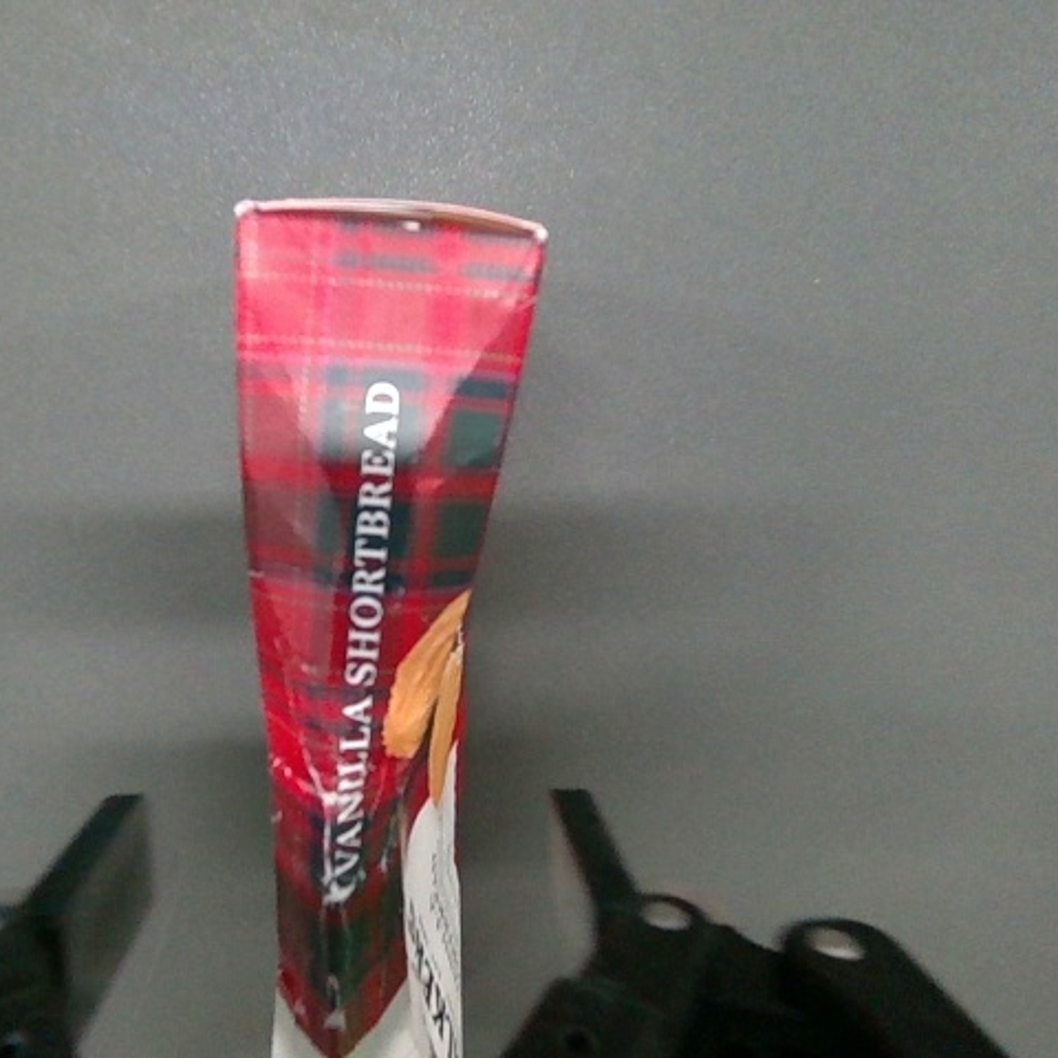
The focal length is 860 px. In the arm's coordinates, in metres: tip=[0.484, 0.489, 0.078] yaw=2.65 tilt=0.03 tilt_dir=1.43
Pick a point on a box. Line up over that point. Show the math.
Box: at (382, 598)
Spot straight below the gripper: (341, 814)
Error right in the picture ≈ 0.010 m
Error up in the picture ≈ 0.054 m
Picture right, in the arm's axes = (cos(yaw), sin(yaw)) = (cos(2.65), sin(2.65)) = (-0.882, 0.472)
Picture up, in the arm's axes = (-sin(yaw), cos(yaw)) = (-0.472, -0.882)
Move = error right × picture right + error up × picture up = 0.010 × (-0.882, 0.472) + 0.054 × (-0.472, -0.882) = (-0.034, -0.043) m
Goal = tip + move = (0.484, 0.489) + (-0.034, -0.043) = (0.450, 0.446) m
Distance to move = √((-0.034)² + (-0.043)²) = 0.055 m
Lined up before moving (within 0.02 m)? 0.055 ≥ 0.02, so no
